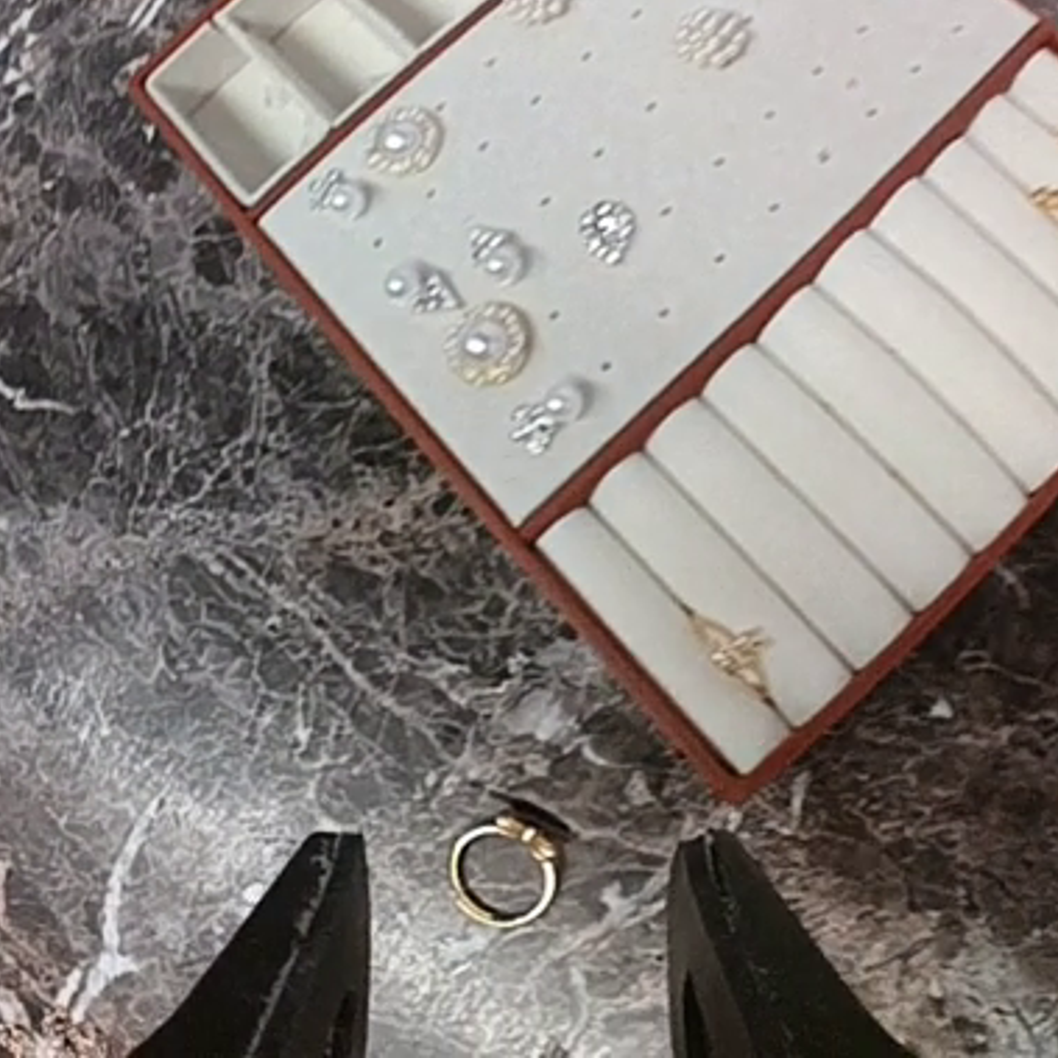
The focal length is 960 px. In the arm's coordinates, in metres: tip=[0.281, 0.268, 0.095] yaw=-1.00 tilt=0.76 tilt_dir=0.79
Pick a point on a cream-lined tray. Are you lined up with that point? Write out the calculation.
Cream-lined tray: pixel (911, 255)
Spot straight below the gripper: (611, 782)
Error right in the image ≈ 0.061 m
Error up in the image ≈ 0.094 m
Image right, in the arm's axes = (cos(yaw), sin(yaw)) = (cos(-1.00), sin(-1.00)) = (0.540, -0.841)
Image up, in the arm's axes = (-sin(yaw), cos(yaw)) = (0.841, 0.540)
Move = error right * image right + error up * image up = 0.061 * (0.540, -0.841) + 0.094 * (0.841, 0.540) = (0.112, -0.001) m
Target = tip + move = (0.281, 0.268) + (0.112, -0.001) = (0.393, 0.267) m
Length of the move = sqrt(0.112^2 + (-0.001)^2) = 0.112 m
Lined up (within 0.02 m)? 0.112 >= 0.02, so no
